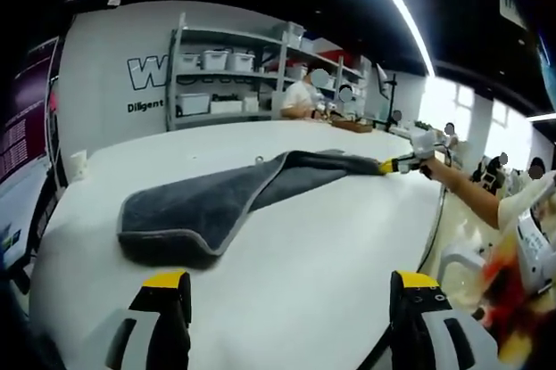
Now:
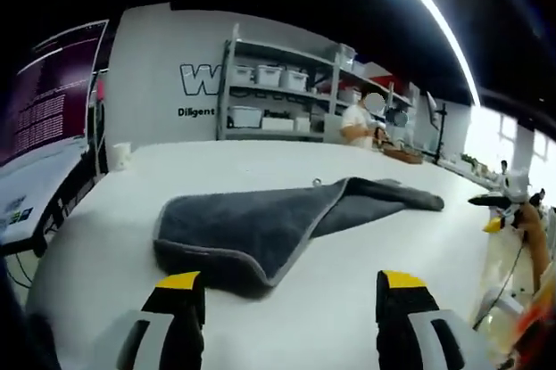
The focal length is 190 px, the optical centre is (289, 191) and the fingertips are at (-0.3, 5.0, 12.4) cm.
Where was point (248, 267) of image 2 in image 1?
[193, 241]
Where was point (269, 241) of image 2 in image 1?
[213, 218]
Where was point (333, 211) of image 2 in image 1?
[272, 185]
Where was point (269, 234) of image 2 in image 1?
[213, 213]
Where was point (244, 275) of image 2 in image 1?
[191, 248]
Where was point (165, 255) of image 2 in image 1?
[128, 244]
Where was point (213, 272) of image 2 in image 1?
[167, 251]
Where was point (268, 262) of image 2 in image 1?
[213, 236]
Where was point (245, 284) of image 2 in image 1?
[194, 257]
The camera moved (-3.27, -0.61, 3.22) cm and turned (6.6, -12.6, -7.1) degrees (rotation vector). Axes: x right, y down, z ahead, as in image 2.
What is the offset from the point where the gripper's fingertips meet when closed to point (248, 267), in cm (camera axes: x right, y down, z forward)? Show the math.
Match in image 1: (193, 241)
Lens distortion: too large to triangulate
Depth ≈ 17.8 cm
Right of the camera ≈ -4.2 cm
Down from the camera ≈ 7.6 cm
Offset = (right, down, depth) - fingertips = (-4.2, 7.6, 17.8) - (-0.3, 5.0, 12.4) = (-3.9, 2.6, 5.4) cm
Between the fingers? no
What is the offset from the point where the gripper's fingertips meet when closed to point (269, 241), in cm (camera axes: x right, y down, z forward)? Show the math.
Match in image 1: (213, 218)
Lens distortion: too large to triangulate
Depth ≈ 24.6 cm
Right of the camera = (x - centre x) · depth / focal length = (269 - 289) · 24.6 / 190 = -2.6 cm
Down from the camera = (y - centre y) · depth / focal length = (241 - 191) · 24.6 / 190 = 6.5 cm
Offset = (right, down, depth) - fingertips = (-2.6, 6.5, 24.6) - (-0.3, 5.0, 12.4) = (-2.3, 1.5, 12.2) cm
Between the fingers? no
